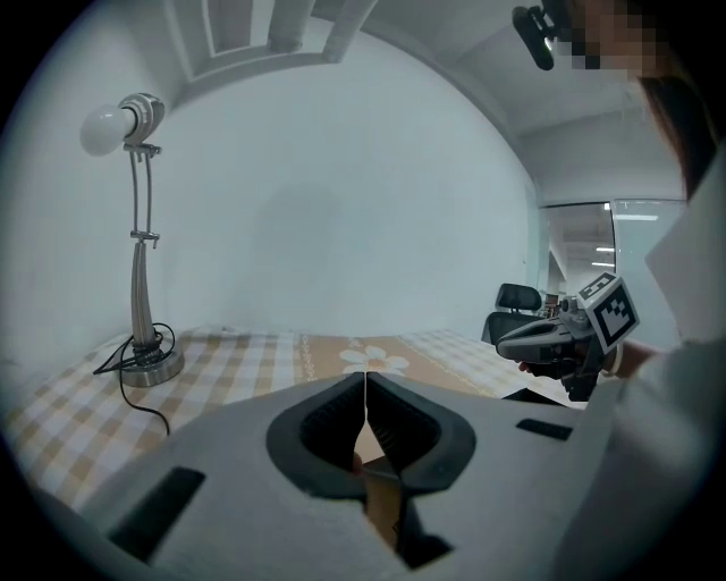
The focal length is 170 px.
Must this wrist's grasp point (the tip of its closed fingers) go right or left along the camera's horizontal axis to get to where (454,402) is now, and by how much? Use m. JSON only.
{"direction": "right", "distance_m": 0.031}

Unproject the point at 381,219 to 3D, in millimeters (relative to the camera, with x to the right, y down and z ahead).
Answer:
(62, -237, 549)

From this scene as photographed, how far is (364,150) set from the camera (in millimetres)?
491

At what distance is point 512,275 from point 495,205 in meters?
0.569

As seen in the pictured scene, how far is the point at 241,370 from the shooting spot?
27.8cm

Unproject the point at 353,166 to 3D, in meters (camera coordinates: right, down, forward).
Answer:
(-0.032, -0.402, 0.484)

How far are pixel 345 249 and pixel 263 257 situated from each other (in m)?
0.236

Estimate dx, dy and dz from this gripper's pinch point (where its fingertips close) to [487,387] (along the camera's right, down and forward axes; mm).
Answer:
(269, 166, 191)

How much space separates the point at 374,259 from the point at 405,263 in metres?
0.129

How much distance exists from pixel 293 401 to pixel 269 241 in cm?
45.7

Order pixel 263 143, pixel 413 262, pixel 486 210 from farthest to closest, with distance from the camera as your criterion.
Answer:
pixel 486 210
pixel 413 262
pixel 263 143

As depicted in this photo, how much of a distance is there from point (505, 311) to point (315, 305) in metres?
1.249

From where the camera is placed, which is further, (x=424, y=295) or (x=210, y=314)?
(x=424, y=295)

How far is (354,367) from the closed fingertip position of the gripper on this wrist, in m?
0.289

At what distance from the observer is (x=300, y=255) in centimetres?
46.0

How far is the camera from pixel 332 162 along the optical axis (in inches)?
17.99

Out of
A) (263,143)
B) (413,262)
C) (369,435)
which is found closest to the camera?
(369,435)

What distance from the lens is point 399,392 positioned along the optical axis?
7.7 centimetres

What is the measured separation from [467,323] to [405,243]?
0.606 meters

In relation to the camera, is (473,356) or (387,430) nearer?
(387,430)

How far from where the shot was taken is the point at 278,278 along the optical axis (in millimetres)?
443

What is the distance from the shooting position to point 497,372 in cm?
36.1

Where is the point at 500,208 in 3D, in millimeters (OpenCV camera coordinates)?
(948, -563, 922)

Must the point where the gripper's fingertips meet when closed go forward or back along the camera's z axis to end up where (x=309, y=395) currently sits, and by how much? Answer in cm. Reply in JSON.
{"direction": "back", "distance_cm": 3.8}

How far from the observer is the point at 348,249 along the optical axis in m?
0.515

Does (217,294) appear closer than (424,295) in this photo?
Yes

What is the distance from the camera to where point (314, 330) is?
1.650 ft
